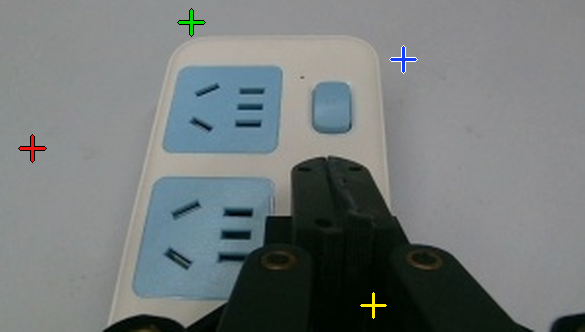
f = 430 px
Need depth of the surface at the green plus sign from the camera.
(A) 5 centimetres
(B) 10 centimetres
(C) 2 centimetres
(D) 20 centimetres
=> D
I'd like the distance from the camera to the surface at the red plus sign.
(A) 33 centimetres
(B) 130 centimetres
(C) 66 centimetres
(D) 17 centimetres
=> D
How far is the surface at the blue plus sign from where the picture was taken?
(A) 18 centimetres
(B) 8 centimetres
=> A
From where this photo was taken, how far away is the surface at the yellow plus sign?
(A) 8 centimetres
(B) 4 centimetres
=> A
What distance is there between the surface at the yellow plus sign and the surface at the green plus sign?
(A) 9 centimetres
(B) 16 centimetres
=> B
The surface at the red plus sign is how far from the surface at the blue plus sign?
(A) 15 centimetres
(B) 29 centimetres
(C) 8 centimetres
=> A
